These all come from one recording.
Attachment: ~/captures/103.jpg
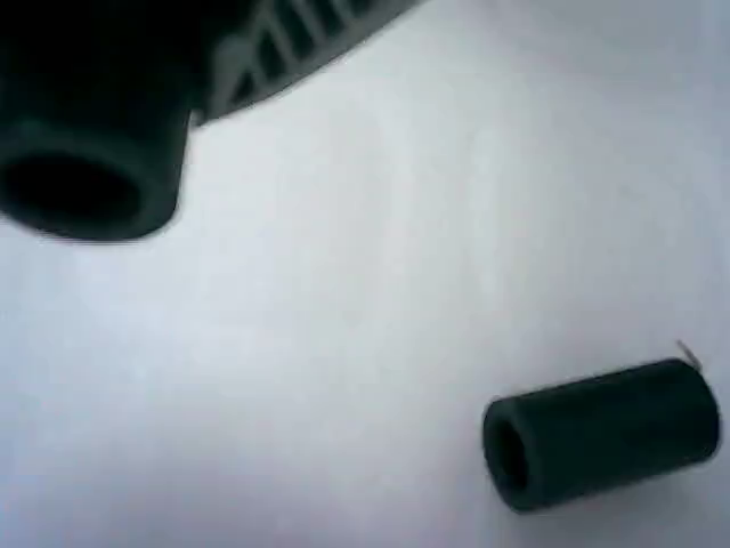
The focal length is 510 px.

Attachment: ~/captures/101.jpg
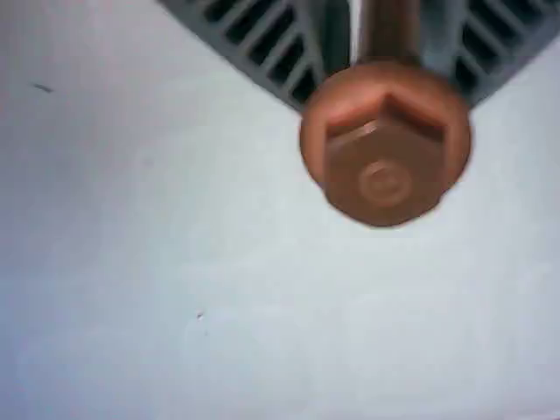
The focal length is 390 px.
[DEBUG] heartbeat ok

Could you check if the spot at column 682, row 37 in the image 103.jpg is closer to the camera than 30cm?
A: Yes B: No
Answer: A
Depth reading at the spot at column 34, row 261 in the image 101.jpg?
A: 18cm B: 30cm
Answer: B
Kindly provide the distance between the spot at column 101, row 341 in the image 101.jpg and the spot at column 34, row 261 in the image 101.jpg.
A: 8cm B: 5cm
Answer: A
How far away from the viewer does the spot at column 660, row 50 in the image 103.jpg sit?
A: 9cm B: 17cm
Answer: B
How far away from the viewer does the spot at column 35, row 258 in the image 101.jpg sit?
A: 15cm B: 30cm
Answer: B
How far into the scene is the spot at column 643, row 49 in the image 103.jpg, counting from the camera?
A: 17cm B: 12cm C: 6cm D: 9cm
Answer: A
